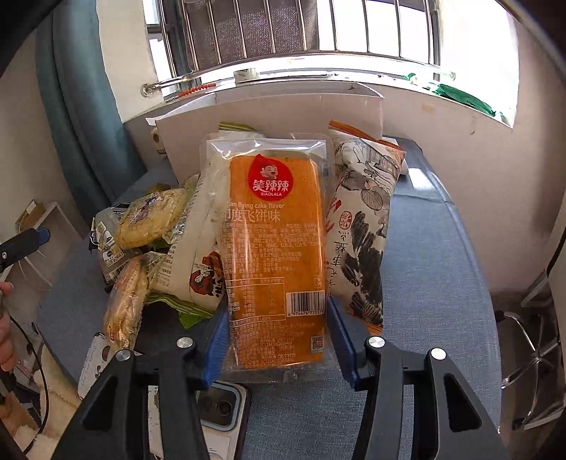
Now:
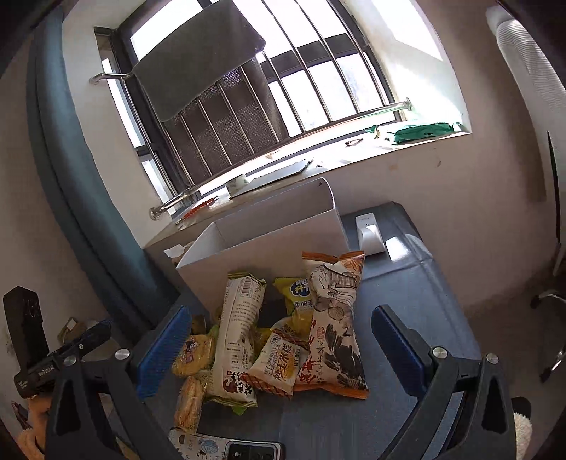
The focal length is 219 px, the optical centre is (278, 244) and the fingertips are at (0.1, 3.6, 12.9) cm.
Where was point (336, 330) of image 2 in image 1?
[368, 223]
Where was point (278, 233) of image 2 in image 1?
[298, 97]
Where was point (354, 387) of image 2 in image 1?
[366, 318]
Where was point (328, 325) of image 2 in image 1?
[359, 212]
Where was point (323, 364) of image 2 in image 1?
[339, 270]
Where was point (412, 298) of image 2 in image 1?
[435, 233]
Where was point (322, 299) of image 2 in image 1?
[355, 174]
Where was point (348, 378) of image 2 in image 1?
[367, 302]
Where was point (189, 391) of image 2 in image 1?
[127, 285]
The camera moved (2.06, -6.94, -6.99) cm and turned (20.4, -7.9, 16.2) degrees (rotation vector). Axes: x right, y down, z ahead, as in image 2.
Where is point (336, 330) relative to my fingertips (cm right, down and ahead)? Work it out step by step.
Match in image 1: (368, 223)
Lens distortion: small
With the camera's turn undone = (368, 223) rotated by (-20.4, 7.9, -16.2) degrees = (408, 271)
Shift in x = 408 − 336 = 72 px
Pixels from centre = 408 − 278 = 130 px
Depth = (focal length × move right − pixels from centre × move ahead) ÷ shift = (219 × 2.06 − 130 × (-6.99)) ÷ 72 = (451.14 − (-908.7)) ÷ 72 = 1359.84 ÷ 72 = 18.9 cm
Right of the camera ≈ 5.4 cm
Down from the camera ≈ 8.1 cm
From the fingertips = (right, down, depth) − fingertips = (5.4, 8.1, 18.9) − (0.1, 3.6, 12.9) = (5.3, 4.5, 6.0) cm
Between the fingers? no
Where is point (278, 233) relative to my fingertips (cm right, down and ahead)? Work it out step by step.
Match in image 1: (298, 97)
Lens distortion: too large to triangulate
Depth ≈ 29.9 cm
Right of the camera = (x − centre x) × depth ÷ focal length = (278 − 278) × 29.9 ÷ 219 = 0.0 cm
Down from the camera = (y − centre y) × depth ÷ focal length = (233 − 244) × 29.9 ÷ 219 = -1.5 cm
From the fingertips = (right, down, depth) − fingertips = (0.0, -1.5, 29.9) − (0.1, 3.6, 12.9) = (-0.1, -5.1, 17.0) cm
Between the fingers? no
